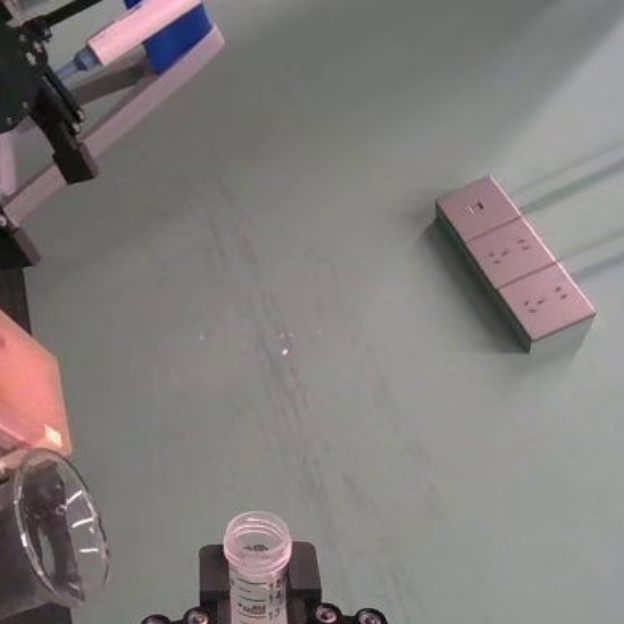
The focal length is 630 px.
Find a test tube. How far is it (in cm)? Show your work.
Position in the image: (258, 540)
Edges: (231, 600), (285, 600)
Size in the image = 285 − 231 = 54 px
Physical size ≈ 1.3 cm
Distance from the camera = focal length × physical size ÷ size in the image = 630 × 1.3 ÷ 54 = 15.2 cm
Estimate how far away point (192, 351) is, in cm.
92.2
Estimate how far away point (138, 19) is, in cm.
51.1
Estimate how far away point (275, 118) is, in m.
1.081
